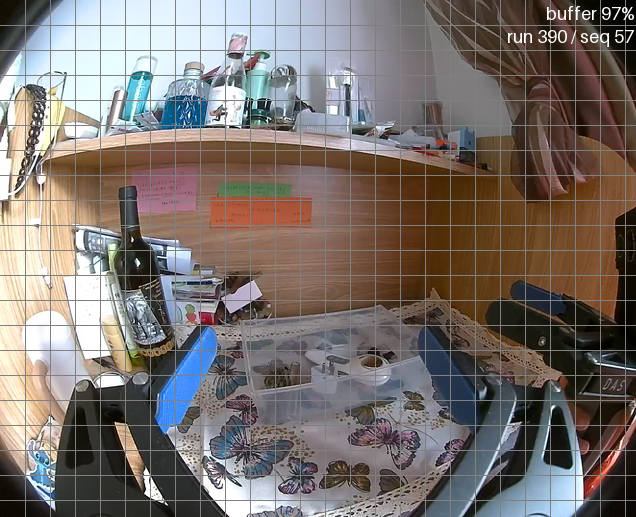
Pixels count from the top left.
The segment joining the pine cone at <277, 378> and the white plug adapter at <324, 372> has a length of 68 mm.
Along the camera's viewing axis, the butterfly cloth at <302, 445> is 219 mm out.
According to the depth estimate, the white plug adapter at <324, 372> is 316 mm from the camera.
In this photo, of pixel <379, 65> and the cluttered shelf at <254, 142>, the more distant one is pixel <379, 65>.
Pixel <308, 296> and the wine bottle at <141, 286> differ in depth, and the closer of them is the wine bottle at <141, 286>.
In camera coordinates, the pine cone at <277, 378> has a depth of 313 mm.
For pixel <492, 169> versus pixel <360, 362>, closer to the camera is pixel <360, 362>.
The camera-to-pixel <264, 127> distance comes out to 255 mm.
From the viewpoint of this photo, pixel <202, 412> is 243 mm away.
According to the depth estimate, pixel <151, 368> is 280 mm from the camera.
